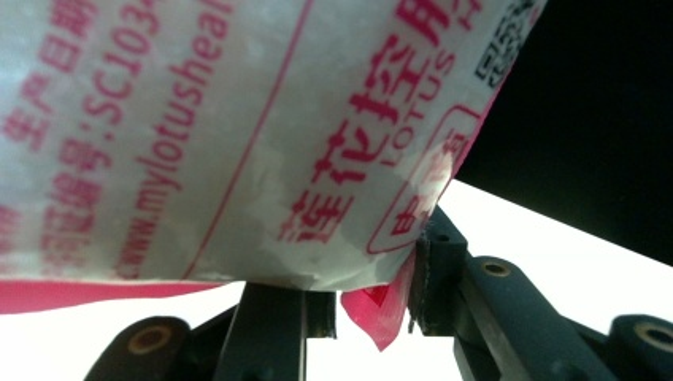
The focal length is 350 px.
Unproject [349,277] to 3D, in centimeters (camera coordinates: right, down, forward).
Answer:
(0.3, 1.7, 6.9)

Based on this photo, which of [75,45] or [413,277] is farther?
[413,277]

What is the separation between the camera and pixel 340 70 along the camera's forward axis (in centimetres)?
4.2

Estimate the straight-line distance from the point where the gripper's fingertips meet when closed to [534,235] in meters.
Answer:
0.215

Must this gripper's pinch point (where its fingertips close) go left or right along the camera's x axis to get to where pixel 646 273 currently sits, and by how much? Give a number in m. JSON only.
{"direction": "right", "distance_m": 0.209}

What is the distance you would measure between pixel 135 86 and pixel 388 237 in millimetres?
47

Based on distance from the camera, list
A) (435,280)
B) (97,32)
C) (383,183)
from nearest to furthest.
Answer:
(97,32) → (383,183) → (435,280)

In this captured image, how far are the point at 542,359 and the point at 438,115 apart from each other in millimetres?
39

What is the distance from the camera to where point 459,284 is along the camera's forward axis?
3.02 inches

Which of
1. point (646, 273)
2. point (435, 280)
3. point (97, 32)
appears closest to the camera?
point (97, 32)

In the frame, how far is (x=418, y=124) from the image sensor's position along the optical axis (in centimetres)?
5.3

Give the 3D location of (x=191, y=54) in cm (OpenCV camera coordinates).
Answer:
(-1.6, -1.5, 3.7)

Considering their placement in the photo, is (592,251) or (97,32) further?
(592,251)

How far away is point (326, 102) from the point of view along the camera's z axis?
0.145 ft

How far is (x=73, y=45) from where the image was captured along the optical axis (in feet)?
0.116

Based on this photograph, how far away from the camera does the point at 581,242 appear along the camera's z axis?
0.891 feet

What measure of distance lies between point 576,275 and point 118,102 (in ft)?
0.917

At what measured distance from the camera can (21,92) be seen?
37 millimetres

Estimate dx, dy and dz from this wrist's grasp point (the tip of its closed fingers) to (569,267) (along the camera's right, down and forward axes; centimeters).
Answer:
(15.3, 4.6, 12.6)

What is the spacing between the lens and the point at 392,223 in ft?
0.208

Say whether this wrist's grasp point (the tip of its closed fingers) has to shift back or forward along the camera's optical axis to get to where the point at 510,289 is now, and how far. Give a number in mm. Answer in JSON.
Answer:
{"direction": "back", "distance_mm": 48}

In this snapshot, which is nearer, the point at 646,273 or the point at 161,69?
the point at 161,69

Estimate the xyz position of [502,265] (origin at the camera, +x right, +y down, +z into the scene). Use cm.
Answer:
(3.6, 1.6, 7.4)

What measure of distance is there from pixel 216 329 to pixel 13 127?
0.146 feet

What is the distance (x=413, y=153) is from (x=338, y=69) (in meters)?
0.020

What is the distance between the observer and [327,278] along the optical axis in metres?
0.066

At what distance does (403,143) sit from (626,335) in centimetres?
4.9
